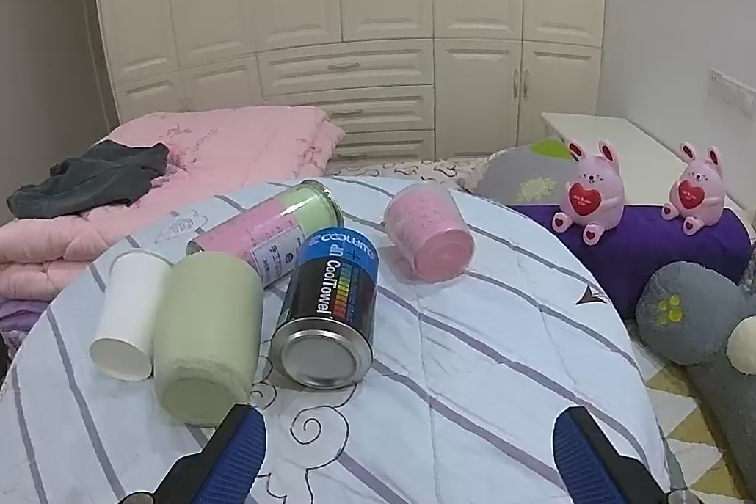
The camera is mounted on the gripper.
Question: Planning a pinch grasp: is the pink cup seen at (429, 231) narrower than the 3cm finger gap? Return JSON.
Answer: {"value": false}

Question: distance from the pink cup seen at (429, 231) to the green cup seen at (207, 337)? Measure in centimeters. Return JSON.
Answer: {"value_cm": 18.8}

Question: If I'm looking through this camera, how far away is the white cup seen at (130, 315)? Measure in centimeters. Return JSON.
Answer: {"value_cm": 28.4}

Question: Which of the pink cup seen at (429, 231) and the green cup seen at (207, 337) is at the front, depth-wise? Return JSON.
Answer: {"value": "green cup"}

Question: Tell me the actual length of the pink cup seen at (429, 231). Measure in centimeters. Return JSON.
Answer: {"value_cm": 8.9}

